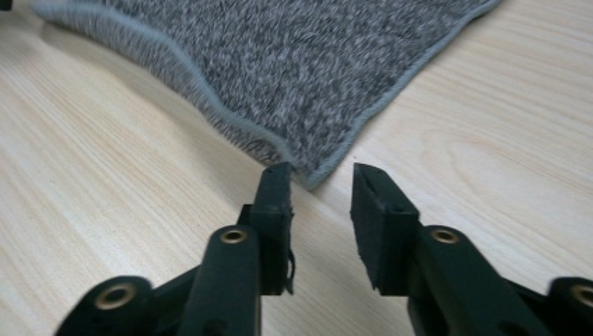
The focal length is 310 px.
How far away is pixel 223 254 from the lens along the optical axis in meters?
0.064

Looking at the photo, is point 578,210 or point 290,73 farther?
point 290,73

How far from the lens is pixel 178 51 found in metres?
0.194

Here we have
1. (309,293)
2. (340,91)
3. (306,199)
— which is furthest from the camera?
(340,91)

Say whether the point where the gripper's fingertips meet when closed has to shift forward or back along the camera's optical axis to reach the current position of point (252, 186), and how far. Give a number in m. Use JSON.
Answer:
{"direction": "forward", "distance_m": 0.041}

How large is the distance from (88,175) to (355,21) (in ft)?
0.612

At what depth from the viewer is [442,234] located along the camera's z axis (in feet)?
0.233

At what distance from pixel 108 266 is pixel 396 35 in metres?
0.205

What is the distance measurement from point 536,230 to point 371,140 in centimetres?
8.2

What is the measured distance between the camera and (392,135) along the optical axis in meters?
0.161

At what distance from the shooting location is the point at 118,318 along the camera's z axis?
0.175 feet

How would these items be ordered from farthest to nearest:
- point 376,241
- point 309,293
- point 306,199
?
point 306,199 > point 309,293 > point 376,241

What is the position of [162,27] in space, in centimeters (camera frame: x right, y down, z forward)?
(-9.1, -9.6, 20.6)

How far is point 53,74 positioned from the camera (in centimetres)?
21.3

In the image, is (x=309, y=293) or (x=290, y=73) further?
(x=290, y=73)

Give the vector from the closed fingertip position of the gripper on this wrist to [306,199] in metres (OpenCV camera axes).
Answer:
(-0.004, 0.009, 0.035)

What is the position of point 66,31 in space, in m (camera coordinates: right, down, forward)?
(-0.181, -0.107, 0.238)

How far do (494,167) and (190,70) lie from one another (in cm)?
17.6

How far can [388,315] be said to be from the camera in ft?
0.393

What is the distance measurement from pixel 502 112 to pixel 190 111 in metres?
0.175

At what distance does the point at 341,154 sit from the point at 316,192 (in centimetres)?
2.4

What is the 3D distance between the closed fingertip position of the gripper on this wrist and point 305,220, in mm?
35

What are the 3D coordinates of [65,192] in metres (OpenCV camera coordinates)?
(-0.125, 0.013, 0.163)

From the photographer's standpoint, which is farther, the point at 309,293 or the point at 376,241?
the point at 309,293

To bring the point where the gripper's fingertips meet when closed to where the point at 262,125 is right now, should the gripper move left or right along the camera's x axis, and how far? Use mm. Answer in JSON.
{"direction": "left", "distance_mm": 27}

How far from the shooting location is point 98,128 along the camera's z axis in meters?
0.184

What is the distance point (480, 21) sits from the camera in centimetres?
19.9
